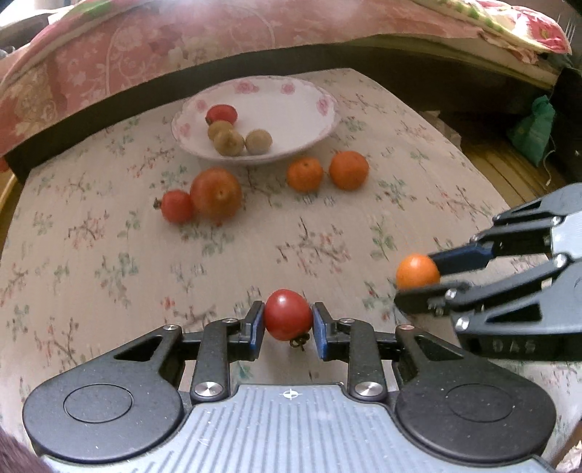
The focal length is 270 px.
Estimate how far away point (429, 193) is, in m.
0.242
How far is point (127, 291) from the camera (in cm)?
18.3
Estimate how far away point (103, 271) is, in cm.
19.1
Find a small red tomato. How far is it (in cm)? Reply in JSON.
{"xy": [287, 313], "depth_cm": 14.3}
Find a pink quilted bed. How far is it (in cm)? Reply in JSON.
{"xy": [181, 43], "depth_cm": 27.7}
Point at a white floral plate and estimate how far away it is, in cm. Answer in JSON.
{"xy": [291, 106], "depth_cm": 30.6}
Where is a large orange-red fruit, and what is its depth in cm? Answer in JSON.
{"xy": [216, 192], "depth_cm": 19.6}
